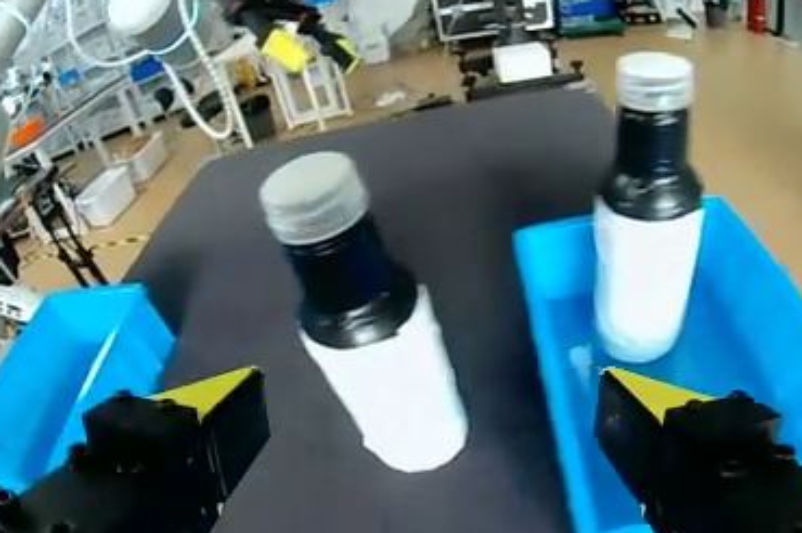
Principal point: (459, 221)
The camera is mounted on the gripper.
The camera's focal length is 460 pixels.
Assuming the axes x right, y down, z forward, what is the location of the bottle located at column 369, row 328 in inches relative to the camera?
[-1.4, 1.9, 7.4]
